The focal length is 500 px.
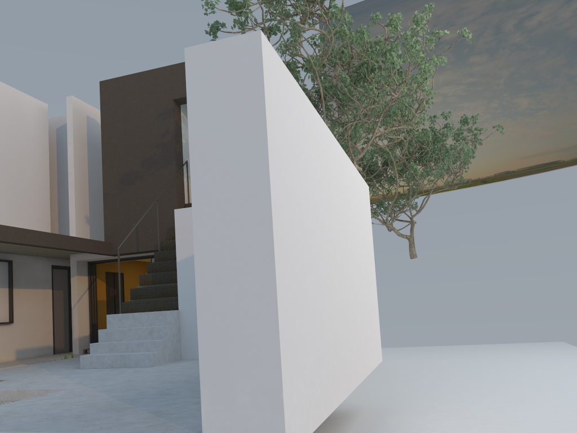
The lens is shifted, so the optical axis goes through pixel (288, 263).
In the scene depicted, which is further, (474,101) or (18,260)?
(474,101)

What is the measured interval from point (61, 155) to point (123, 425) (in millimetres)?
10849

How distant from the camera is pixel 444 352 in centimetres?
1298

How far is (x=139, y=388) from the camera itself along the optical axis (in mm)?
4685

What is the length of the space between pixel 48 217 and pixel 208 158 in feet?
32.4

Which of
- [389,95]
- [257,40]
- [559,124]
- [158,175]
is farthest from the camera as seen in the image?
[559,124]

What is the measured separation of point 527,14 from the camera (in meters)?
17.7

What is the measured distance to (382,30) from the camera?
21040mm

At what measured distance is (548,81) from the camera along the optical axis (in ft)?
56.3

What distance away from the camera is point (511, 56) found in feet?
59.1

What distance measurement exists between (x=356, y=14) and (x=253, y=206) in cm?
2184

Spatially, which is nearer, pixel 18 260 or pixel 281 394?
pixel 281 394

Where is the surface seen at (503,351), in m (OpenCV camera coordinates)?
(5.31, 2.17, 12.28)

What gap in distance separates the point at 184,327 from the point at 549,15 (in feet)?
56.7

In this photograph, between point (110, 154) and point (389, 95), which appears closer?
point (389, 95)

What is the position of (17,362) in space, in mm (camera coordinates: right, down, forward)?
(-5259, 1912, 9642)

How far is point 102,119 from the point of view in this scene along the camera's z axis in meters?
10.6

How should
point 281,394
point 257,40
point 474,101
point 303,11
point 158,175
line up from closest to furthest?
point 281,394 < point 257,40 < point 303,11 < point 158,175 < point 474,101

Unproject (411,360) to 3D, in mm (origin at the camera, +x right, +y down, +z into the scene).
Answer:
(2882, 2270, 11647)

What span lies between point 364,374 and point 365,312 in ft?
2.36

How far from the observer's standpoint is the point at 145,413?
11.4 feet

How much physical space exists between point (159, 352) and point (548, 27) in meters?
17.7

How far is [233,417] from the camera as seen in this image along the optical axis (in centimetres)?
271
